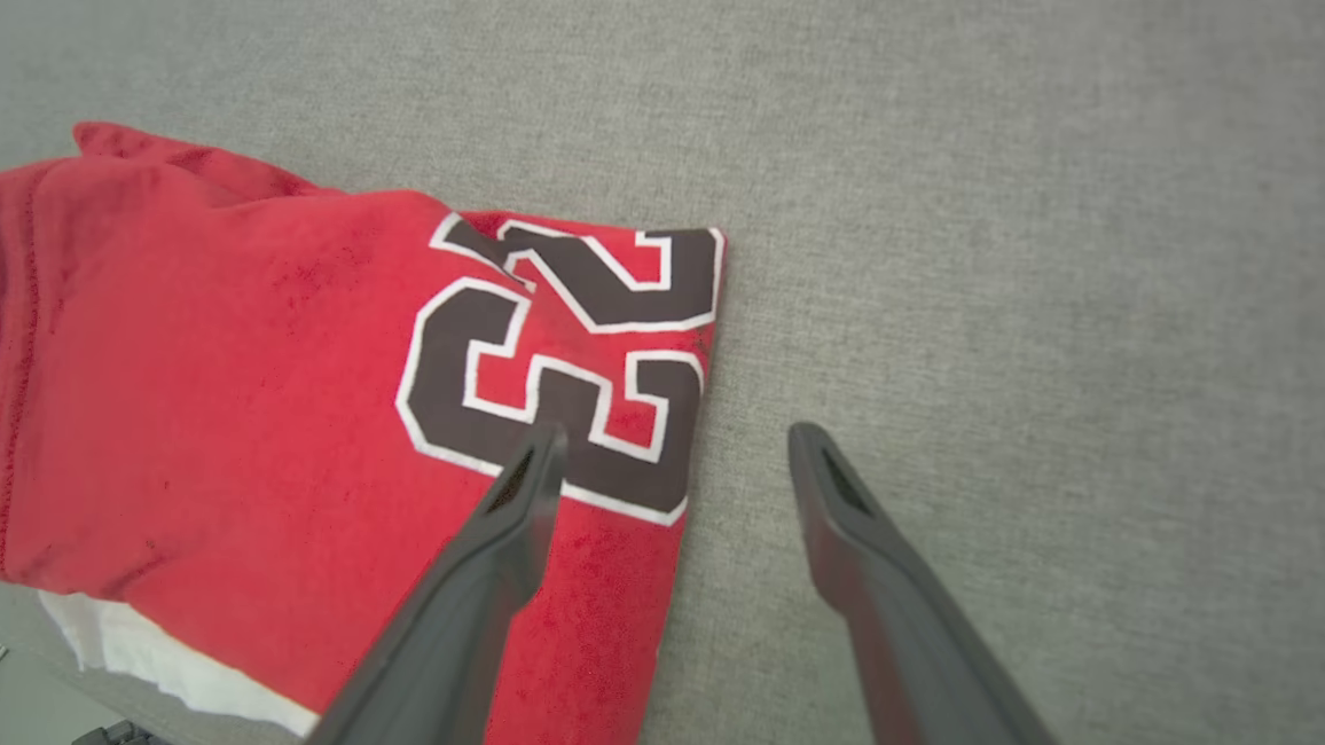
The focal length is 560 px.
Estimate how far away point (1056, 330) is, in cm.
14.4
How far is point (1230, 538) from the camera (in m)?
0.13
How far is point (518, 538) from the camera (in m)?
0.08
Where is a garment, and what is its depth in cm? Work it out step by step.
Position in the image: (281, 351)
Edge pixels: (267, 685), (353, 195)
Size in the image = √((353 − 267)² + (685 − 195)²) = 497 px
Physical size ≈ 13.0 cm
Distance = focal length × physical size / size in the image = 560 × 13.0 / 497 = 14.6 cm
